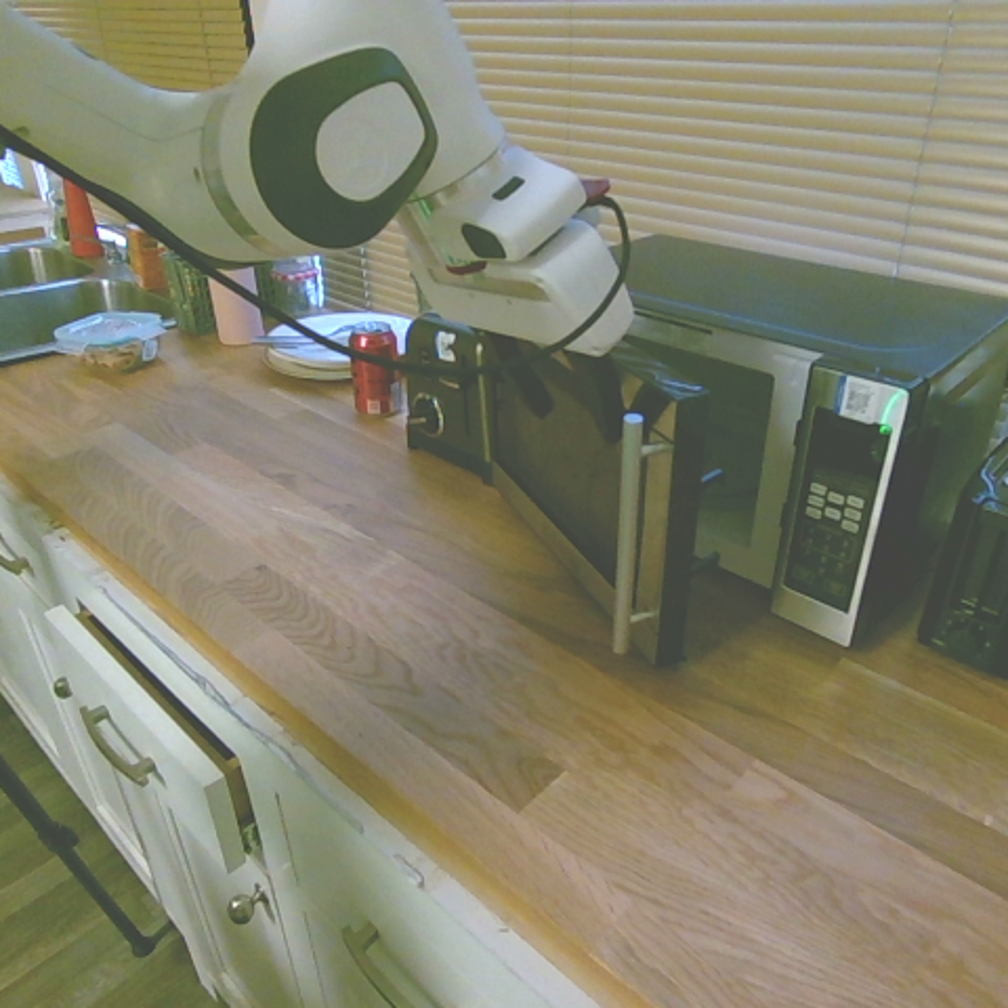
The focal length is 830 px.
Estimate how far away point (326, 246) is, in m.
0.43
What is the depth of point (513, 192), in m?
0.48
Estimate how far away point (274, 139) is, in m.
0.39
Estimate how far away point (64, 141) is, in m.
0.43
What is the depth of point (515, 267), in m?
0.50
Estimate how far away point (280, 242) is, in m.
0.44
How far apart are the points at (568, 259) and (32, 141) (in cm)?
28.4
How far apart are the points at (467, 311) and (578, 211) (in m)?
0.15
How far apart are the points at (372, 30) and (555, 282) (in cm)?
16.0
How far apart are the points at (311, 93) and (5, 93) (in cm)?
14.9
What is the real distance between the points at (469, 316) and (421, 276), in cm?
5.0
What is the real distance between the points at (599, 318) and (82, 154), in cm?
29.4
